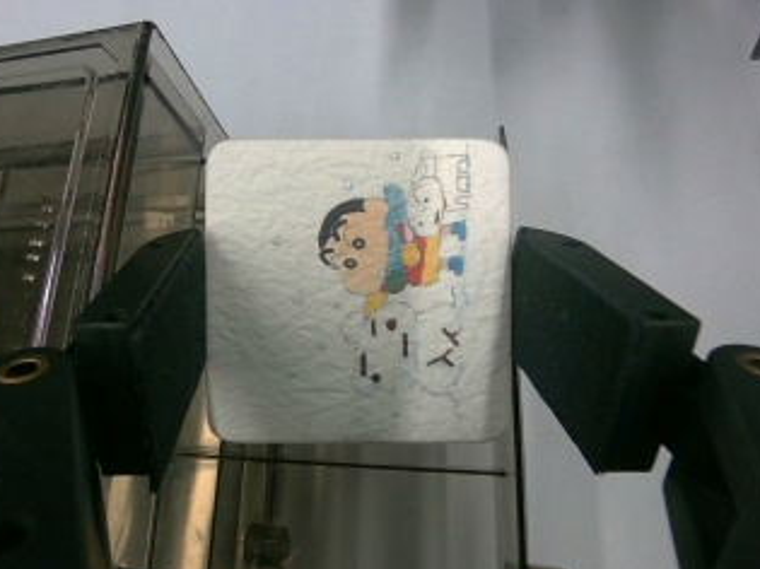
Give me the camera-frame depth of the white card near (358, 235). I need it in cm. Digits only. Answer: 9.6
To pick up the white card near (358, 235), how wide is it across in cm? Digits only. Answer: 5.6
